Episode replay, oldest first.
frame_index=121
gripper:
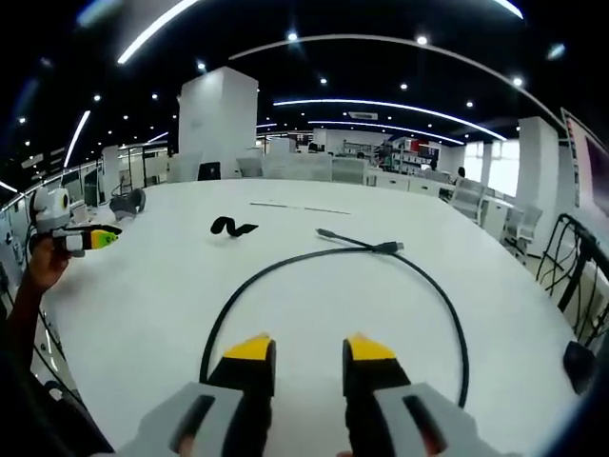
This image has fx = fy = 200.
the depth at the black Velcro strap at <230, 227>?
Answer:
approx. 32.4 centimetres
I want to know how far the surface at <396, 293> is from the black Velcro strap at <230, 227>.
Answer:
approx. 27.2 centimetres
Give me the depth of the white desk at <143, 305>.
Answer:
approx. 16.1 centimetres
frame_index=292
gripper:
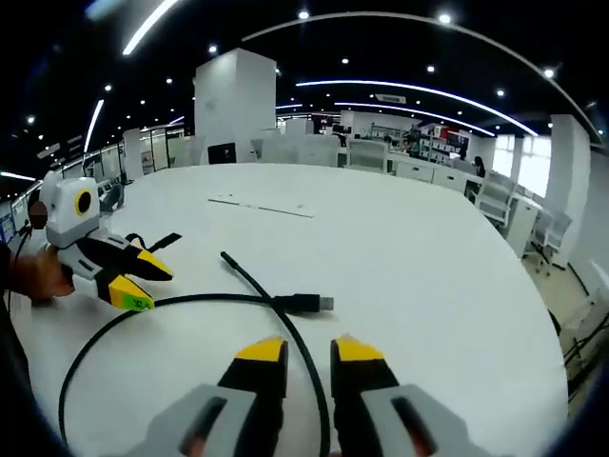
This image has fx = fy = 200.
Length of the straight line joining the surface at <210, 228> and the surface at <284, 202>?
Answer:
approx. 17.3 centimetres
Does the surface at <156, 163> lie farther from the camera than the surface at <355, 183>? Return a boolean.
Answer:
true
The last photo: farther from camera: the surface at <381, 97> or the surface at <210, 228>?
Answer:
the surface at <381, 97>
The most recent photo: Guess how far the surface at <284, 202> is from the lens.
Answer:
approx. 42.5 centimetres
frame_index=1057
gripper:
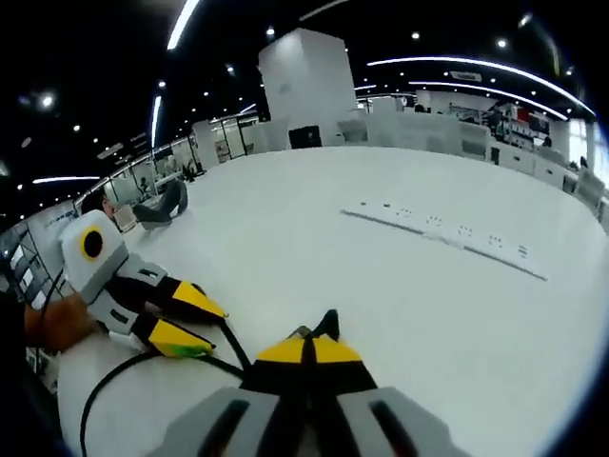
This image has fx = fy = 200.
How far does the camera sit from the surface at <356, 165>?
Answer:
approx. 49.6 centimetres
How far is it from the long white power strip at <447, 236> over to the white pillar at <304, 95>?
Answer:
approx. 275.5 centimetres
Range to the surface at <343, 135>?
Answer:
approx. 217.9 centimetres
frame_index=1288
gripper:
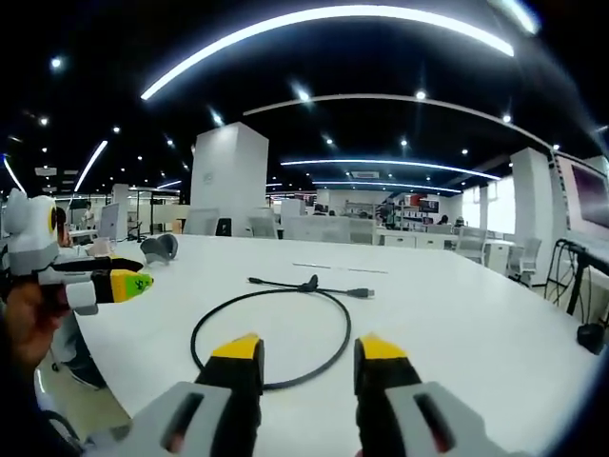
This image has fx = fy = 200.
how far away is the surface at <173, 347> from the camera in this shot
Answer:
approx. 16.9 centimetres
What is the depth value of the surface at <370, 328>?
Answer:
approx. 24.4 centimetres
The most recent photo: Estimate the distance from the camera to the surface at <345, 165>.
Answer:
approx. 498.8 centimetres
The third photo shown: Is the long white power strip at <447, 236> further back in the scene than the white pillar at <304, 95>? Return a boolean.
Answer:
false
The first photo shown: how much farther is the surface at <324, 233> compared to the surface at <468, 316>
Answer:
approx. 18.1 centimetres
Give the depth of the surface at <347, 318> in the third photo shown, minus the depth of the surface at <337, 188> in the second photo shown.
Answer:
-40.9 centimetres
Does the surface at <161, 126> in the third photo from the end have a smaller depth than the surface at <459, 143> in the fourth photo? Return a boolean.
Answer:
false
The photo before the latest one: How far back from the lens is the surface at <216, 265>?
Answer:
approx. 22.1 centimetres
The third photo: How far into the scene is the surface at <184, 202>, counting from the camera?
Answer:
approx. 44.8 centimetres
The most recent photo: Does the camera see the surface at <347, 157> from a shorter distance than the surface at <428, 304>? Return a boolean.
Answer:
false
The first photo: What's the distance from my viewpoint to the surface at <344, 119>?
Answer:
approx. 507.1 centimetres
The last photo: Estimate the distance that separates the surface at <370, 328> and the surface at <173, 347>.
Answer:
approx. 25.0 centimetres
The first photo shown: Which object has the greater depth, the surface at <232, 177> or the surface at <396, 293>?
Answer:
the surface at <232, 177>
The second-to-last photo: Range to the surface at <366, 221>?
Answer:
approx. 23.9 centimetres
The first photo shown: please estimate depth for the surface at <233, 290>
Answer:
approx. 20.4 centimetres
